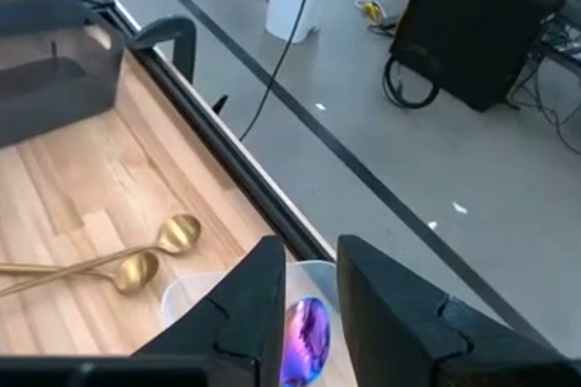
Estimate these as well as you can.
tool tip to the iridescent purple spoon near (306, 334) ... 275 mm.
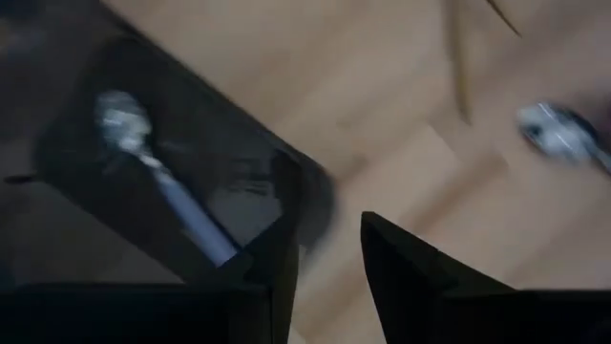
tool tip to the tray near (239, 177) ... 125 mm.
